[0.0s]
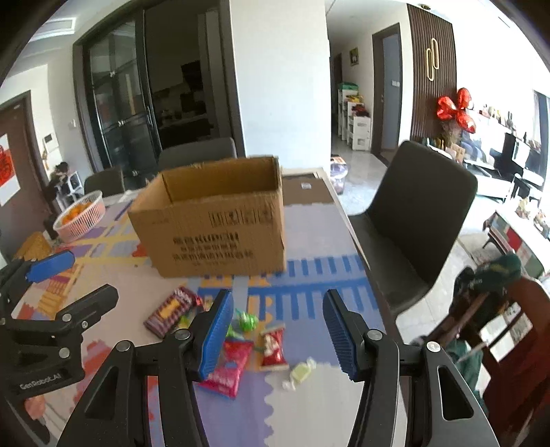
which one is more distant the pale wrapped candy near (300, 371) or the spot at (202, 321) pale wrapped candy near (300, 371)
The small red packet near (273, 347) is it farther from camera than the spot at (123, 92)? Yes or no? No.
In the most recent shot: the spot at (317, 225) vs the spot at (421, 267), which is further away spot at (421, 267)
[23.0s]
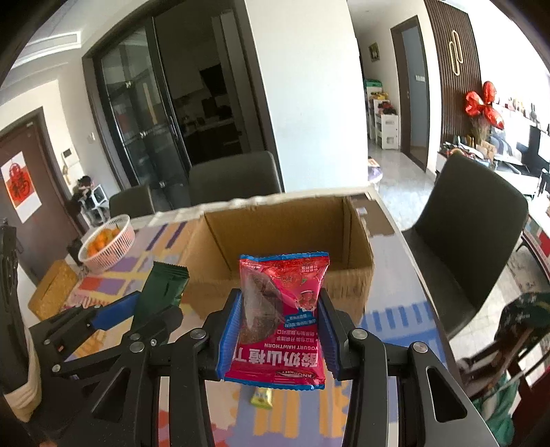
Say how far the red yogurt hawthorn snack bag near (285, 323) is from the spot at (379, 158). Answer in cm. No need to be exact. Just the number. 319
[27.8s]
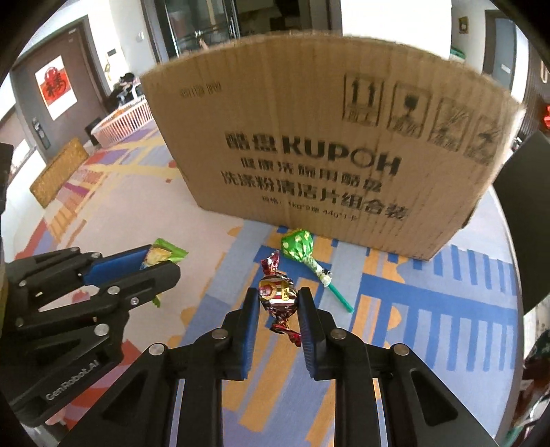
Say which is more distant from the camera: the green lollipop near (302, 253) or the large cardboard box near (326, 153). green lollipop
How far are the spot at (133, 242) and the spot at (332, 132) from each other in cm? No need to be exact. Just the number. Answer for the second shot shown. 122
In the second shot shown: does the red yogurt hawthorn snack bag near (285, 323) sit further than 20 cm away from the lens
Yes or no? No.
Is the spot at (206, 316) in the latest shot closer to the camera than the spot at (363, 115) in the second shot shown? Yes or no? Yes.
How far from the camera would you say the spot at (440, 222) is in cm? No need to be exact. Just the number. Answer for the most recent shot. 11
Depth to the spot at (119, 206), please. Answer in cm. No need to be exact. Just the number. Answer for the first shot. 63
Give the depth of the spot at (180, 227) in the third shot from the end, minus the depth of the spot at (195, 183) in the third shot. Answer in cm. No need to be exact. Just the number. 10
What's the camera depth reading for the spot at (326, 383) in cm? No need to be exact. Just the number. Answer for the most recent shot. 11
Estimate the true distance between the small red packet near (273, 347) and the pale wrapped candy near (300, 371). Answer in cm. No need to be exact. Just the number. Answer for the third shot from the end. 4
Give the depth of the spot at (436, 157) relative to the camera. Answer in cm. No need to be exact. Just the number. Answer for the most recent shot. 8
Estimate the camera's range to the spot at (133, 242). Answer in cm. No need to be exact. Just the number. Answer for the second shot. 62
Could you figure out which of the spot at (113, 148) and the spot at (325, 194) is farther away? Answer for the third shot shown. spot at (113, 148)
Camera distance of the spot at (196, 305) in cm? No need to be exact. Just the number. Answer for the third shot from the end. 30
